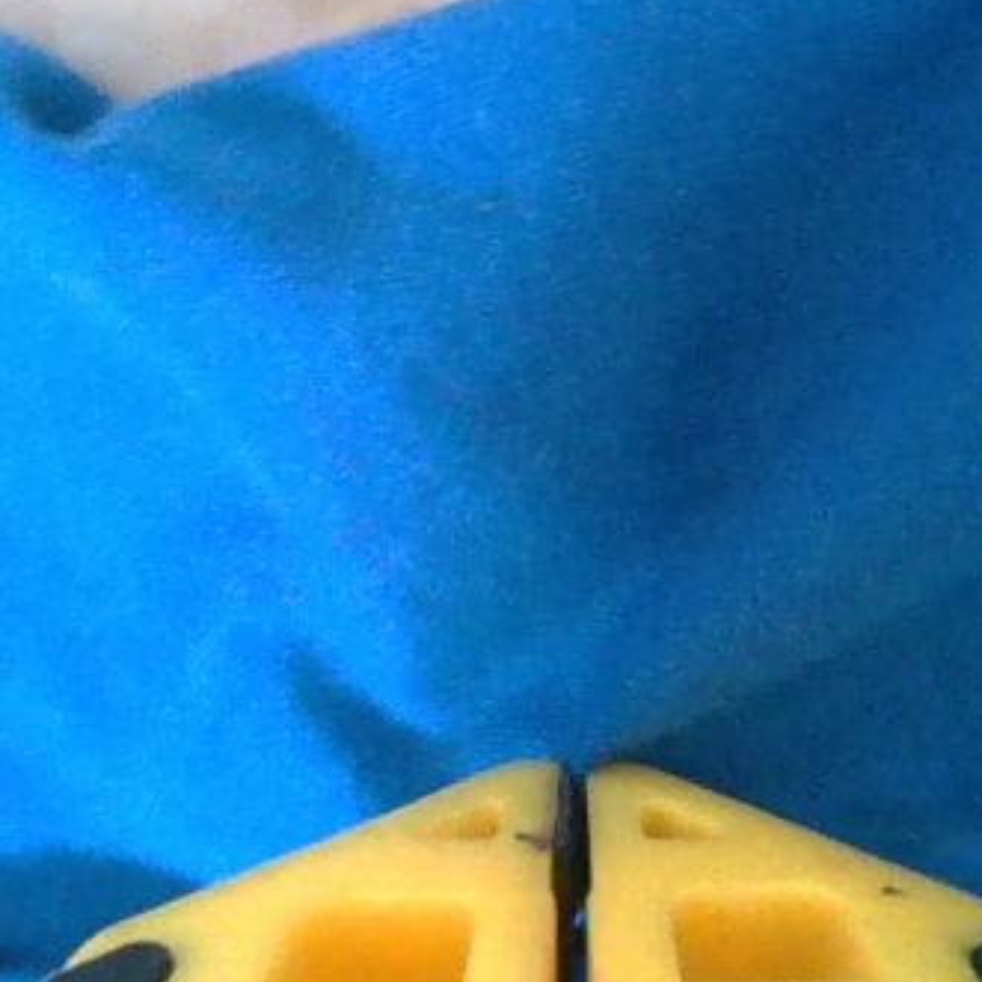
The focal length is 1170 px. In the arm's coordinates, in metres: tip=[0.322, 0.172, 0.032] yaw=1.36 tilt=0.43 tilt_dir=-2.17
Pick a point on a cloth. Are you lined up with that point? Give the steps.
Cloth: pixel (808, 336)
Going straight down, the gripper lands at: (611, 768)
Offset right in the picture ≈ 0.012 m
Offset up in the picture ≈ 0.037 m
Picture right, in the arm's axes = (cos(yaw), sin(yaw)) = (cos(1.36), sin(1.36)) = (0.209, 0.978)
Picture up, in the arm's axes = (-sin(yaw), cos(yaw)) = (-0.978, 0.209)
Move = offset right × picture right + offset up × picture up = 0.012 × (0.209, 0.978) + 0.037 × (-0.978, 0.209) = (-0.034, 0.019) m
Goal = tip + move = (0.322, 0.172) + (-0.034, 0.019) = (0.288, 0.191) m
Distance to move = √((-0.034)² + 0.019²) = 0.039 m
Lined up (within 0.02 m)? 0.039 ≥ 0.02, so no
